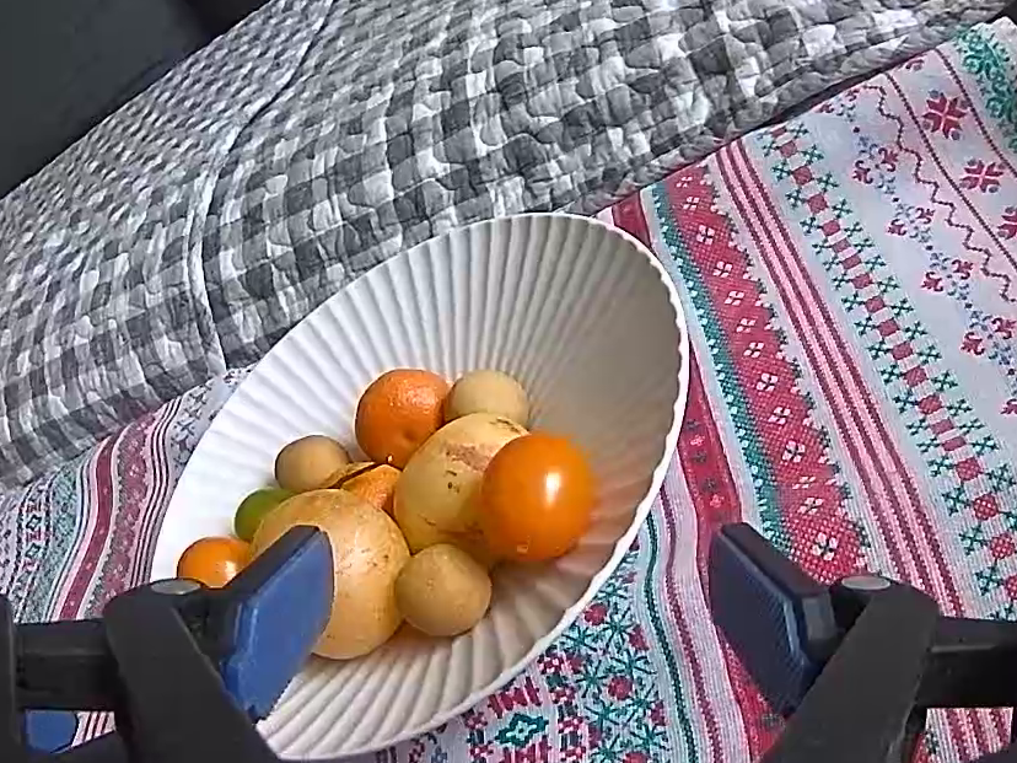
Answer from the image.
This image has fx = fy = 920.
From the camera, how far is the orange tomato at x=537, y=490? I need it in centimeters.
23.2 cm
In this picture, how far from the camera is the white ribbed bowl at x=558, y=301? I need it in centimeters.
31.7 cm
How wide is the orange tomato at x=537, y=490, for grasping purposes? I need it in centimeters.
3.0 cm
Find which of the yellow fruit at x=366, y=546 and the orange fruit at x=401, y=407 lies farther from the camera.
the orange fruit
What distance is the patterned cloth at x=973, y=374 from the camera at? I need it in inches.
9.3 in
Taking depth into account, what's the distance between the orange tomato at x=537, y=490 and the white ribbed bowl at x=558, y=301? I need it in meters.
0.100 m
